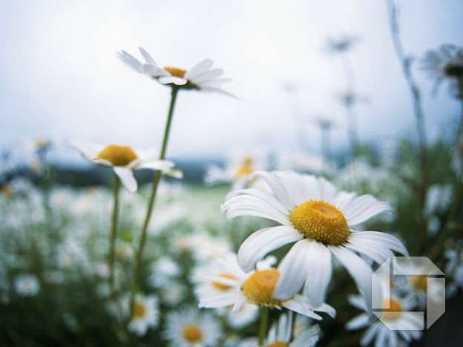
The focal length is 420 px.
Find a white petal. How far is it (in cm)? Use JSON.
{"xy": [264, 244], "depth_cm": 11.3}
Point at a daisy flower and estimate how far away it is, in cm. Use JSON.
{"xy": [312, 232], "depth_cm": 12.4}
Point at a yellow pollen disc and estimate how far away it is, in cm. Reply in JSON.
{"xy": [320, 222], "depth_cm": 12.3}
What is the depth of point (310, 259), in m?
0.111
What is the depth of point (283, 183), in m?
0.140
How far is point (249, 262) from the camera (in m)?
0.108
